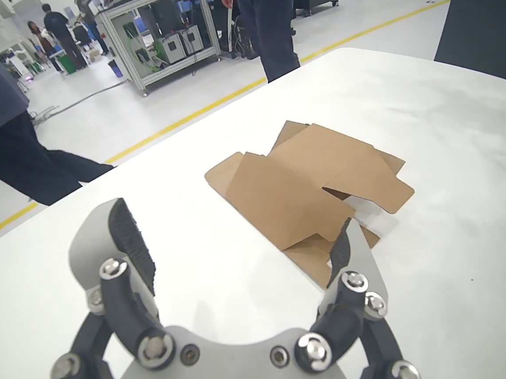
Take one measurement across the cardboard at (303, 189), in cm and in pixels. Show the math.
Physical span ≈ 14.4 cm
Endpoints: (263, 234), (352, 137)
Apparent span = √((352 - 263)² + (234 - 137)²) = 132 px
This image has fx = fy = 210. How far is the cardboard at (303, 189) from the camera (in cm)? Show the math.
Distance from the camera = focal length · physical span / apparent span = 210 · 14.4 / 132 = 22.9 cm
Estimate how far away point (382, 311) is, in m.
0.08
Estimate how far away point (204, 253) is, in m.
0.25
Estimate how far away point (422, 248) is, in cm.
19.4
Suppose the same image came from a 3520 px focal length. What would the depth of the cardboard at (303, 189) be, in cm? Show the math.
Distance from the camera = focal length · physical span / apparent span = 3520 · 14.4 / 132 = 384.0 cm
